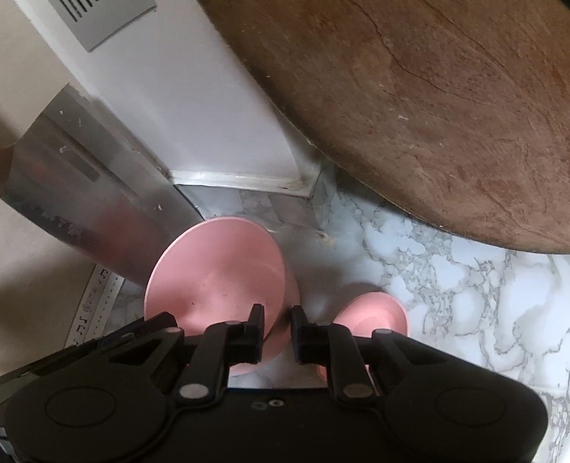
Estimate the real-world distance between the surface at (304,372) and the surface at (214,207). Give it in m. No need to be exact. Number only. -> 0.17
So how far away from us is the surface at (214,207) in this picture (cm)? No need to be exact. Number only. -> 26
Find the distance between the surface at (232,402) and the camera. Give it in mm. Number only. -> 52
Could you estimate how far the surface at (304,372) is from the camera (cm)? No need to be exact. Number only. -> 18
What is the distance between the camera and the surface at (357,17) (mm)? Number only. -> 69
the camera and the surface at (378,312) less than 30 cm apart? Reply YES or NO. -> YES
